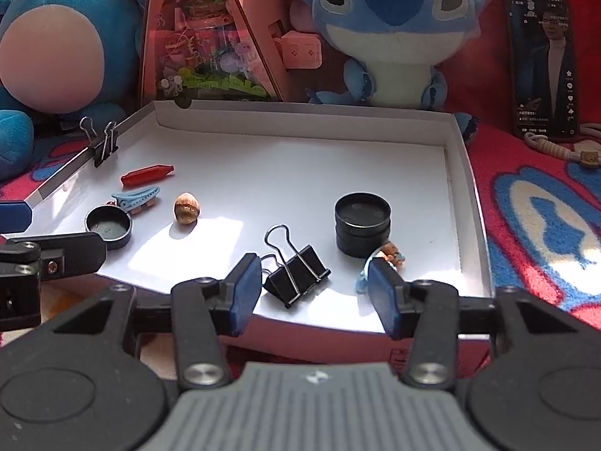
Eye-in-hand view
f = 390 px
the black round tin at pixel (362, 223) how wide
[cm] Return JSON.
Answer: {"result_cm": 3.3}
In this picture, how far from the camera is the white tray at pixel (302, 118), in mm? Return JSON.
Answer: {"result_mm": 350}
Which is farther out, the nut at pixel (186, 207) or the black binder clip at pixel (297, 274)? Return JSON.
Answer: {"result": "nut"}
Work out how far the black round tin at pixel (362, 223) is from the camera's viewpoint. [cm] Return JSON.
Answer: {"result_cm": 22.7}
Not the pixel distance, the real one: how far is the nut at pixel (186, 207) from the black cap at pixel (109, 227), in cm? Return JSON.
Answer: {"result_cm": 5.8}
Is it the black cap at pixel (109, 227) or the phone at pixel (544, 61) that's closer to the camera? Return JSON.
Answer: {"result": "black cap"}
